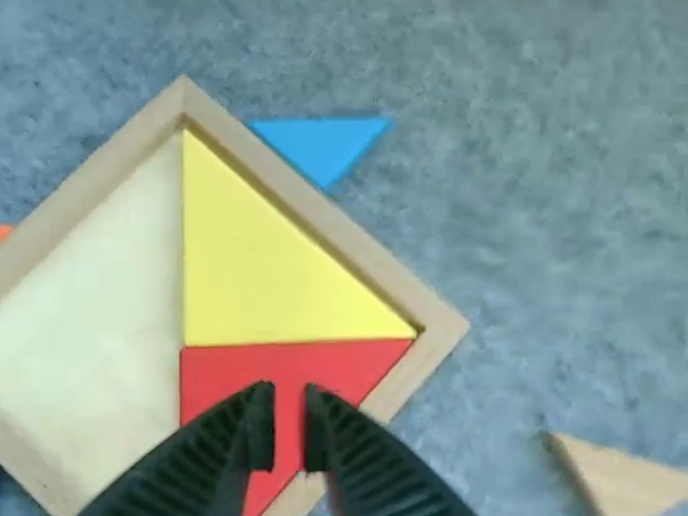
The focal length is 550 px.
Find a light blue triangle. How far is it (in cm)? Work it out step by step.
Position in the image: (321, 141)
Opposite edges: (319, 118), (321, 187)
Apparent size = √((321 - 319)² + (187 - 118)²) = 69 px
Real size ≈ 2.3 cm
Distance = focal length · real size / apparent size = 550 · 2.3 / 69 = 18.3 cm
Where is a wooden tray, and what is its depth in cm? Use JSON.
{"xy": [52, 221], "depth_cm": 16.8}
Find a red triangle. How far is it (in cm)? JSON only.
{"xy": [209, 374], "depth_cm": 15.8}
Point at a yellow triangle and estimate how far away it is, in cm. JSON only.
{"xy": [258, 262], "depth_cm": 16.4}
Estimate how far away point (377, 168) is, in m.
0.180
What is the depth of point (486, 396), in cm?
16.8
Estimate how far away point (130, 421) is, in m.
0.160
